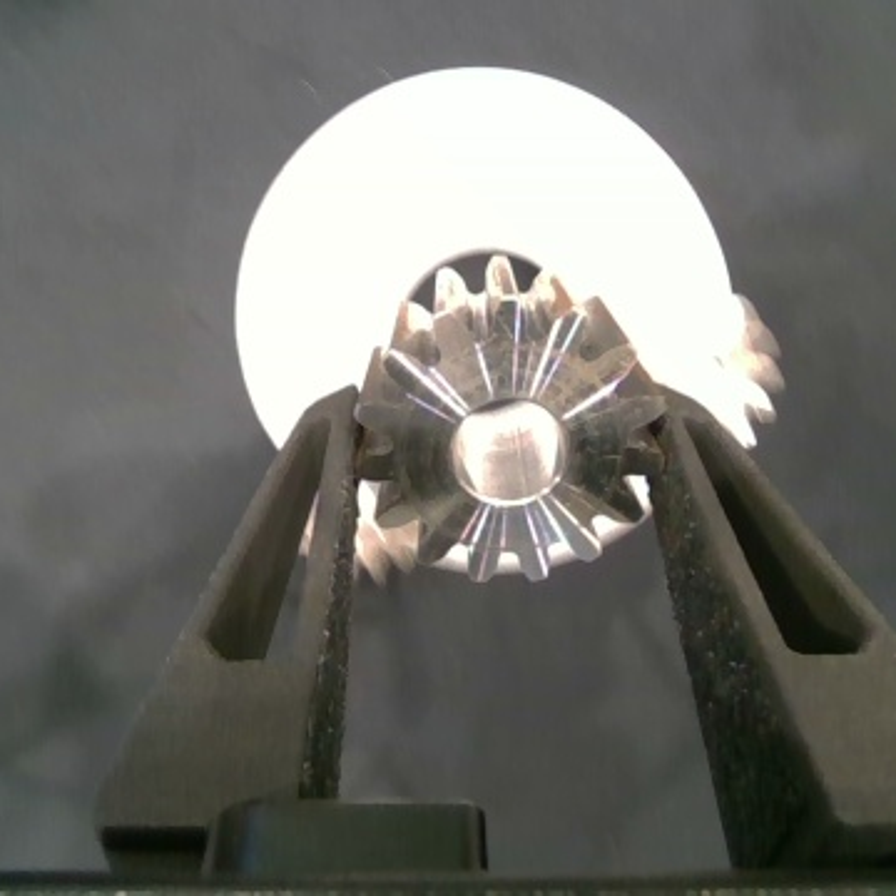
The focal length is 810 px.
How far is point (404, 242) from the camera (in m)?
0.224
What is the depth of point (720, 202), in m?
0.227
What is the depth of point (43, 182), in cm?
24.2
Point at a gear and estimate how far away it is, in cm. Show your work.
Position in the image: (508, 401)
Edge pixels: (468, 553), (559, 281)
Apparent size = sqrt((559 - 468)^2 + (553 - 281)^2) = 287 px
Physical size ≈ 4.1 cm
Distance from the camera = focal length * physical size / apparent size = 810 * 4.1 / 287 = 11.6 cm
